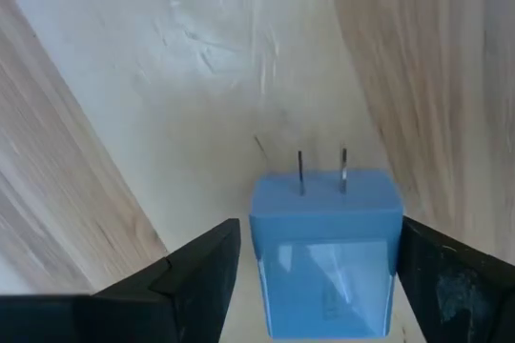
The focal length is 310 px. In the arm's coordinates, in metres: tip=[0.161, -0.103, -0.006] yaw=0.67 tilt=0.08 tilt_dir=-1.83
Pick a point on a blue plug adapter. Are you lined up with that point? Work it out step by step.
Blue plug adapter: pixel (323, 250)
Spot straight below the gripper: (318, 228)
Offset right in the picture ~ 0.000 m
Offset up in the picture ~ 0.002 m
Picture right, in the arm's axes = (cos(yaw), sin(yaw)) = (cos(0.67), sin(0.67)) = (0.784, 0.621)
Picture up, in the arm's axes = (-sin(yaw), cos(yaw)) = (-0.621, 0.784)
Move = offset right * picture right + offset up * picture up = 0.000 * (0.784, 0.621) + 0.002 * (-0.621, 0.784) = (-0.001, 0.002) m
Goal = tip + move = (0.161, -0.103) + (-0.001, 0.002) = (0.160, -0.101) m
Distance to move = sqrt((-0.001)**2 + 0.002**2) = 0.002 m
Lined up (within 0.02 m)? 0.002 < 0.02, so yes
